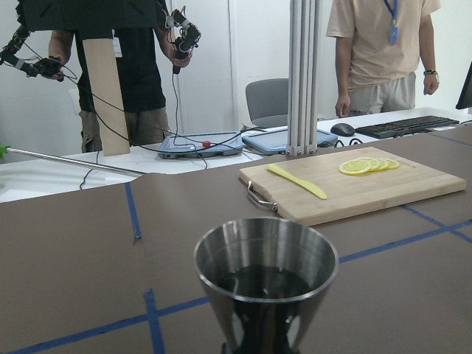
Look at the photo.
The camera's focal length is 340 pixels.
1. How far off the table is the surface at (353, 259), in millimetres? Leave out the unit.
0
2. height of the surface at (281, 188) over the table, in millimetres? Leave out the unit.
19
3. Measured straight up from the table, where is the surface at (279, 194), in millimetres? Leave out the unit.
19
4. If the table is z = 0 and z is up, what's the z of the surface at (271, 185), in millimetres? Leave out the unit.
19
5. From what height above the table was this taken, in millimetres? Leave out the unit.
247
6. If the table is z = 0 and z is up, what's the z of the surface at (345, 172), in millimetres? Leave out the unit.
23
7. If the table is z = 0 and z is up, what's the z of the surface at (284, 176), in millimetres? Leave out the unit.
23
